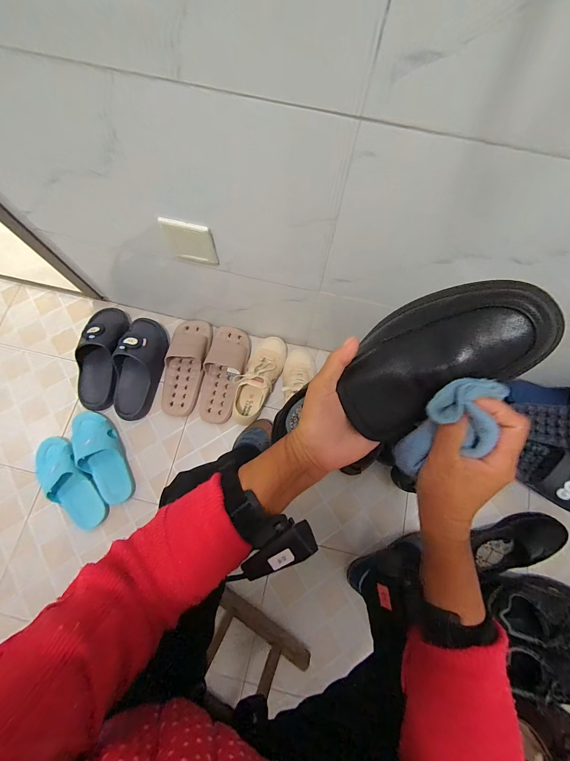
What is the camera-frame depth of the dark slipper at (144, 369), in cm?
77.2
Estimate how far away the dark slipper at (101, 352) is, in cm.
77.2
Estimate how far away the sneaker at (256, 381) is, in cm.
77.4
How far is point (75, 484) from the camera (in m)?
0.702
